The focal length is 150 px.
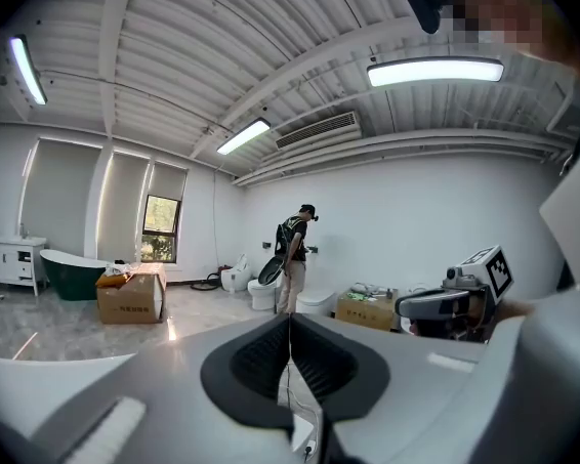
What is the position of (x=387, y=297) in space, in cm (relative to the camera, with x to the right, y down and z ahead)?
(108.2, 71.6, 144.8)

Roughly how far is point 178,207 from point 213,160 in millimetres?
1298

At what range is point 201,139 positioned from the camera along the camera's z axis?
234.0cm

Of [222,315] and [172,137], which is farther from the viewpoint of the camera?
[172,137]

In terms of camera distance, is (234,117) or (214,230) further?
(214,230)

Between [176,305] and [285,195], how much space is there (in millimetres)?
2821

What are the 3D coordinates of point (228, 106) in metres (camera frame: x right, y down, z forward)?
(-0.840, -1.732, 1.702)

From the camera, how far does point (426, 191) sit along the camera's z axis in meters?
1.668

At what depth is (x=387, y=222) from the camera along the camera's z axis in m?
1.968

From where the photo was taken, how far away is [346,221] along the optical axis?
2341mm

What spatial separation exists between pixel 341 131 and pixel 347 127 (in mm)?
112

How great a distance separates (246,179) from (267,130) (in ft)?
5.197

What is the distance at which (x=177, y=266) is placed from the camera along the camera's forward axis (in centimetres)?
282.8

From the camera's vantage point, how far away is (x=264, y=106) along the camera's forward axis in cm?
173.3

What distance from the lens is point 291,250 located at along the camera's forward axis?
185.0cm

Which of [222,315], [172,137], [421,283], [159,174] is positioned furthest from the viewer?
[159,174]

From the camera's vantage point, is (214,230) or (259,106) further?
(214,230)

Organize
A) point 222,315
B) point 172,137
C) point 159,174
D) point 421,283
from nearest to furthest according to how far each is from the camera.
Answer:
point 421,283 → point 222,315 → point 172,137 → point 159,174

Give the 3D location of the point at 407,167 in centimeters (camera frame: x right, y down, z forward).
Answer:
(169.3, -95.3, 184.0)

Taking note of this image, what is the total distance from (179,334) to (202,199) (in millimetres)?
2810

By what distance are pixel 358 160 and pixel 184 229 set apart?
11.870ft

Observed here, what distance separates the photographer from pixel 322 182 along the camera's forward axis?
2.674 meters

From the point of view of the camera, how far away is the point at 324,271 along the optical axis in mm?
2467
